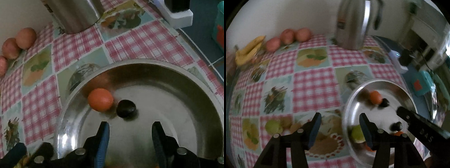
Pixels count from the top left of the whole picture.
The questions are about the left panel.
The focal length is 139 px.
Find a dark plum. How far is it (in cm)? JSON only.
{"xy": [126, 109], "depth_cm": 17.7}
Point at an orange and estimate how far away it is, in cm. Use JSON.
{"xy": [100, 100], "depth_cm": 18.1}
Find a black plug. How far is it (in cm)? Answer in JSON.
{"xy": [175, 2], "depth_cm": 19.8}
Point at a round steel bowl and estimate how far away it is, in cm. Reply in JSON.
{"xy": [209, 97], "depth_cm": 14.7}
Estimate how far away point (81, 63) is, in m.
0.256
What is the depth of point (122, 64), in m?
0.194
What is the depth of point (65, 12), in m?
0.246
